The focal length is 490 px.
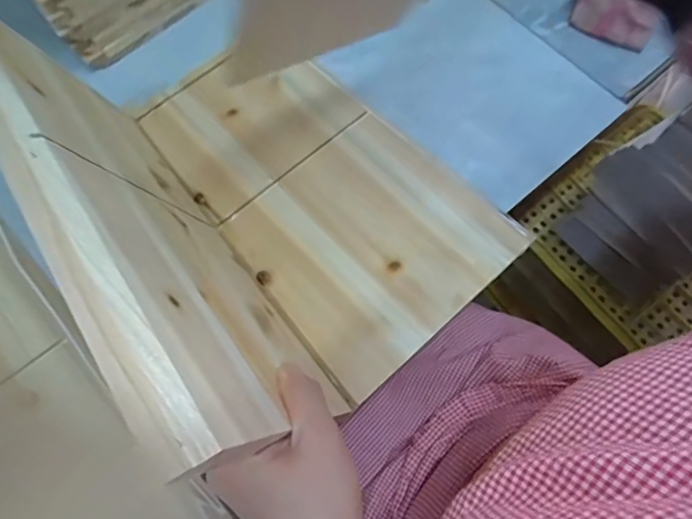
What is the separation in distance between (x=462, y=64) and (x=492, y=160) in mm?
113

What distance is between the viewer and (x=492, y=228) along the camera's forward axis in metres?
0.44

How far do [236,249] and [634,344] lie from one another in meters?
0.70

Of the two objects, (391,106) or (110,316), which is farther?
(391,106)

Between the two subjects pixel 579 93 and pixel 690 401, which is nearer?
pixel 690 401

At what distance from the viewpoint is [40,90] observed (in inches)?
12.53

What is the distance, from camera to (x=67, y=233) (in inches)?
9.09

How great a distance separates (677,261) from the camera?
2.249 ft

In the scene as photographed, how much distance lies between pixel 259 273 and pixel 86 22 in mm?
308

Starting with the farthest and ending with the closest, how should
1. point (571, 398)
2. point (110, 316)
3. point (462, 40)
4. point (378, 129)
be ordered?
point (462, 40) > point (378, 129) > point (571, 398) > point (110, 316)

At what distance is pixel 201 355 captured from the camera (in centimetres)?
23.5

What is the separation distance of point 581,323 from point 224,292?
798mm

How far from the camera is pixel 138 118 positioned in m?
0.49

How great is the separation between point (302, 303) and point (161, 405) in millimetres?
227

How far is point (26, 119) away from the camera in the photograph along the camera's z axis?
0.27 m

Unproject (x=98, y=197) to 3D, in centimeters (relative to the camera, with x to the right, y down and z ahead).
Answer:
(-13.8, -3.5, 27.3)

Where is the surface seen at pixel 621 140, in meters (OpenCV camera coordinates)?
(0.541, -0.235, 0.961)

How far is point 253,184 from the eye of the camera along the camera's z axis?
1.494 ft

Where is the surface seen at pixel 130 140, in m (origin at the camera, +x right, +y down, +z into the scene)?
(-0.184, -0.101, 0.417)

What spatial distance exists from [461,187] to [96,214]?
32.1 centimetres

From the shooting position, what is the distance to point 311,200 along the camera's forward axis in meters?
0.45

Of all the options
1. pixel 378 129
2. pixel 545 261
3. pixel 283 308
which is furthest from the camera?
pixel 545 261

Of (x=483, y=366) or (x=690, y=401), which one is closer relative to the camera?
(x=690, y=401)
